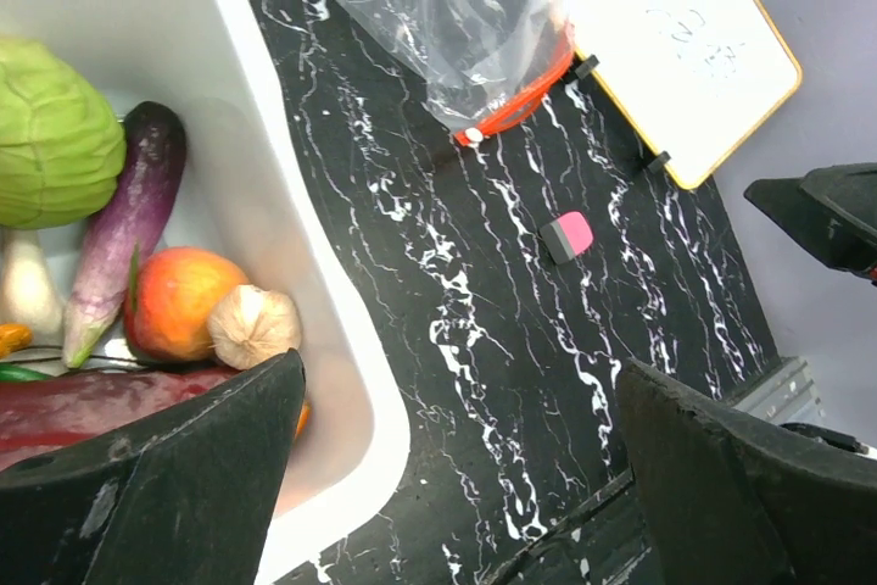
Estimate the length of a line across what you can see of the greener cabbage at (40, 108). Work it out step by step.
Real span ~ 9.1 cm
Opposite edges: (40, 44), (40, 227)
Span in the image = 227 - 44 = 183 px
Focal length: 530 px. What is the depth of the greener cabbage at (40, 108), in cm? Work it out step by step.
Depth = focal length * real span / span in the image = 530 * 9.1 / 183 = 26.4 cm
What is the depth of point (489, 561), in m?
0.44
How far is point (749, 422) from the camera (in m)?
0.09
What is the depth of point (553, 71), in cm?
50.3
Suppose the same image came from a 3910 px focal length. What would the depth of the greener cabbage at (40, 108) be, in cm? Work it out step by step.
Depth = focal length * real span / span in the image = 3910 * 9.1 / 183 = 194.4 cm
